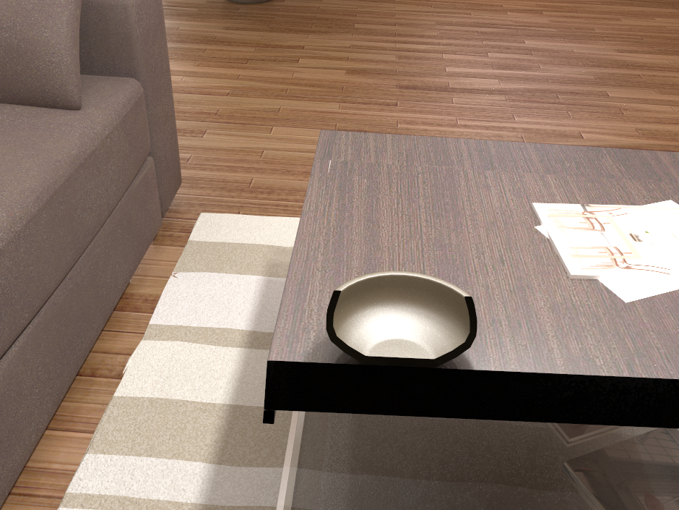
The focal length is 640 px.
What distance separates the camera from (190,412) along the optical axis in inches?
59.2

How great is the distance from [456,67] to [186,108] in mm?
1623

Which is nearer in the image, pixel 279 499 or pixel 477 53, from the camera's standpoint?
pixel 279 499

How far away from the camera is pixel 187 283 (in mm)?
1925

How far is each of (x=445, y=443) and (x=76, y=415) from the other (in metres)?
0.88

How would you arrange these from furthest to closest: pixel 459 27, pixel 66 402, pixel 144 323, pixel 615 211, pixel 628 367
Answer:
pixel 459 27
pixel 144 323
pixel 66 402
pixel 615 211
pixel 628 367

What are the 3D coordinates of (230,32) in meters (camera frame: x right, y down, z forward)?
(-0.71, -1.46, 4.20)

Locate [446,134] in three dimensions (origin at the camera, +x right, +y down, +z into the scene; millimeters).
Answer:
(489, -553, 2942)

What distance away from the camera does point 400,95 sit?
334cm

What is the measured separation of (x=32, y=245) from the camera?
49.5 inches

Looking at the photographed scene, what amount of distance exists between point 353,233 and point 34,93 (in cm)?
92

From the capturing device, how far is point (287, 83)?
342 centimetres

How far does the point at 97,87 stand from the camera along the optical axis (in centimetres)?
173

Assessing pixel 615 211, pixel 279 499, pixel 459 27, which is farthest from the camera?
pixel 459 27

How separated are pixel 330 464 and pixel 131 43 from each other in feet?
4.30

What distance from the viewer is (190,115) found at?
3.01 m

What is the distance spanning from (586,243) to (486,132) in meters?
1.95

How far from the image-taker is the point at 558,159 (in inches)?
56.5

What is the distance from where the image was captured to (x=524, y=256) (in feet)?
3.62

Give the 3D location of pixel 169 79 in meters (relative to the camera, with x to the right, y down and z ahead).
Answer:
(-0.55, -0.57, 2.07)

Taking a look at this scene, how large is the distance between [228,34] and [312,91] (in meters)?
1.15

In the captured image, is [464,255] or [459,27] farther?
[459,27]
